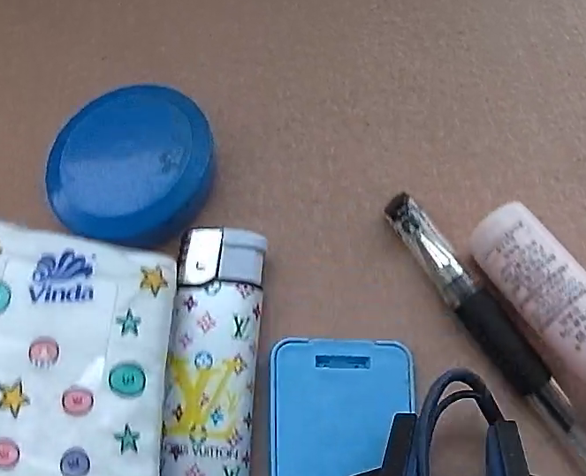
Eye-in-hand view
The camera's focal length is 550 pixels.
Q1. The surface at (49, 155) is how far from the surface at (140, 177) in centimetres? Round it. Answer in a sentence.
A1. distance from the surface at (140, 177) to the surface at (49, 155) is roughly 3 cm

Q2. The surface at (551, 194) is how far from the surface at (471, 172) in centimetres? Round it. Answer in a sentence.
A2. distance from the surface at (471, 172) to the surface at (551, 194) is roughly 3 cm

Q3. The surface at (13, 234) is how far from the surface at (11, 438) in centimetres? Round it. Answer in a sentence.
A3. distance from the surface at (11, 438) to the surface at (13, 234) is roughly 4 cm

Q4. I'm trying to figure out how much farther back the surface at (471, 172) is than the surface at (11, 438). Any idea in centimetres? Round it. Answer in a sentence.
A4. The depth gap between the surface at (11, 438) and the farther surface at (471, 172) is 6 cm.

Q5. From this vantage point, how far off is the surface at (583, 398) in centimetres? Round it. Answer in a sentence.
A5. The surface at (583, 398) lies at roughly 12 cm from the camera.

